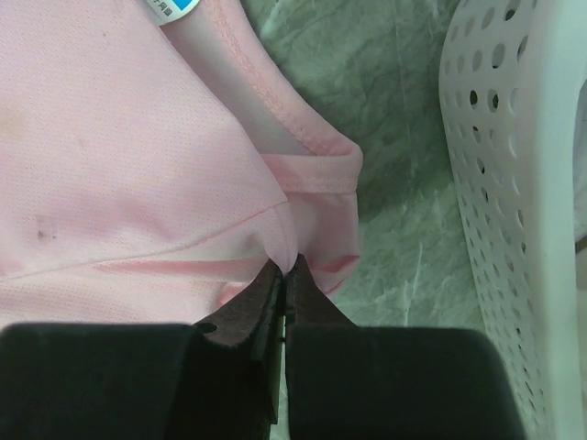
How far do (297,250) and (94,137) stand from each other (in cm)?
8.8

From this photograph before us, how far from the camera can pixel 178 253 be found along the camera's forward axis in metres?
0.147

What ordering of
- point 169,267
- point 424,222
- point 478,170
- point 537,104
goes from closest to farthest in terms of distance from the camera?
1. point 537,104
2. point 478,170
3. point 169,267
4. point 424,222

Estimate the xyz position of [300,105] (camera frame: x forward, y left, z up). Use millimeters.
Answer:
(141, 0, 44)

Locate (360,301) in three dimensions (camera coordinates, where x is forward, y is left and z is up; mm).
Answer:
(189, -31, -44)

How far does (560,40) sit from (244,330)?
0.269 ft

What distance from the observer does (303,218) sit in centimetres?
15.3

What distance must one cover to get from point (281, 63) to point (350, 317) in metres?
0.129

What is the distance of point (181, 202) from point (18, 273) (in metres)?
0.076

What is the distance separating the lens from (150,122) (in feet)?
0.424

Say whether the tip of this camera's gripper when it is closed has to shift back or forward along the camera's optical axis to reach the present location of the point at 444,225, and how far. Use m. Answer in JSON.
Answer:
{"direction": "forward", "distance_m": 0.031}

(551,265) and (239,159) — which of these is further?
(239,159)

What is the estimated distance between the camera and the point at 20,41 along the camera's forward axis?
11.8 cm

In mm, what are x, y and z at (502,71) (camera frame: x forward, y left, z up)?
(94, -53, 39)

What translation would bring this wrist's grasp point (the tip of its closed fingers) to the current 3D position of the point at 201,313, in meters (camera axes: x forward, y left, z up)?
(0.010, 0.039, -0.024)

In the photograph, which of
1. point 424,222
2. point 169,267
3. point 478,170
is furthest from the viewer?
point 424,222

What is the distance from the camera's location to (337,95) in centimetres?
14.8

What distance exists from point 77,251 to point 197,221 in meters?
0.051

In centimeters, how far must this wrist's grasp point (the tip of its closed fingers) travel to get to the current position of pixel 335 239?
2.5

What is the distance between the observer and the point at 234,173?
0.136 metres

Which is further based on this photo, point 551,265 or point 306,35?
point 306,35

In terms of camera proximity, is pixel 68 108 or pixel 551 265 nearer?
pixel 551 265

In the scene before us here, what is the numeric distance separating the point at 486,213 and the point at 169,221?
0.393 feet

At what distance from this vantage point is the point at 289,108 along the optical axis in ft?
0.461

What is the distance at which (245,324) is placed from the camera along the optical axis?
7.7 centimetres

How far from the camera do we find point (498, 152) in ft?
0.348

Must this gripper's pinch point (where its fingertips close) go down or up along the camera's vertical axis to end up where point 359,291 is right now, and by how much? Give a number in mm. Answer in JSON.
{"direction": "down", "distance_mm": 20}
